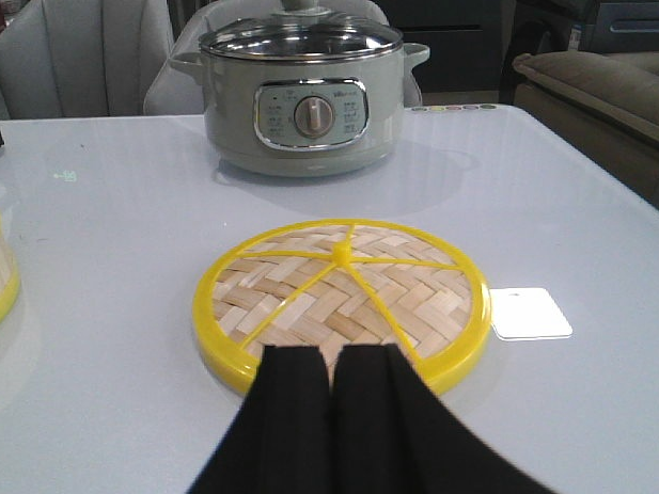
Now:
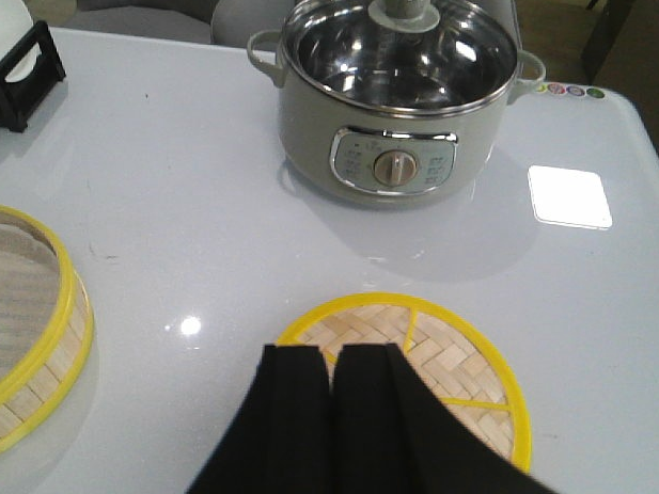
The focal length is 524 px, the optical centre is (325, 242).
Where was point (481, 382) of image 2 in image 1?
[426, 253]
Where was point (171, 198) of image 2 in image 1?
[106, 199]
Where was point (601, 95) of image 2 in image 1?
[493, 107]
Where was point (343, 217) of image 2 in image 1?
[278, 191]
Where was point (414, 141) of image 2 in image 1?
[325, 85]
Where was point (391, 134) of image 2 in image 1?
[303, 82]
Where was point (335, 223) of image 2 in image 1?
[271, 195]
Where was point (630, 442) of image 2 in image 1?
[595, 289]
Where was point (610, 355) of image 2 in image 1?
[554, 239]
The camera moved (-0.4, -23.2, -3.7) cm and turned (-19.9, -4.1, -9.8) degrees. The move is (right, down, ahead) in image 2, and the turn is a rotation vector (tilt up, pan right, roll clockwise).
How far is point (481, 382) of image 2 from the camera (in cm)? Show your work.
Same point in image 1: (426, 253)
Lens distortion: small
Without the rotation = (426, 253) rotated by (19.9, 4.1, 9.8) degrees = (484, 86)
Shift in y = 86 - 382 = -296 px
Pixels from centre = 86 - 242 = -156 px
Depth = (focal length * move down - pixels from centre * move ahead) / shift = (524 * (-23.2) - (-156) * (-3.7)) / (-296) = (-12156.8 - 577.2) / (-296) = -12734 / (-296) = 43.0 cm
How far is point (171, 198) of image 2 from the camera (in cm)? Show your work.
Same point in image 1: (106, 199)
Lens distortion: small
Without the rotation = (106, 199) rotated by (19.9, 4.1, 9.8) degrees = (156, -31)
Shift in y = -31 - 198 = -229 px
Pixels from centre = -31 - 242 = -273 px
Depth = (focal length * move down - pixels from centre * move ahead) / shift = (524 * (-23.2) - (-273) * (-3.7)) / (-229) = (-12156.8 - 1010.1) / (-229) = -13166.9 / (-229) = 57.5 cm
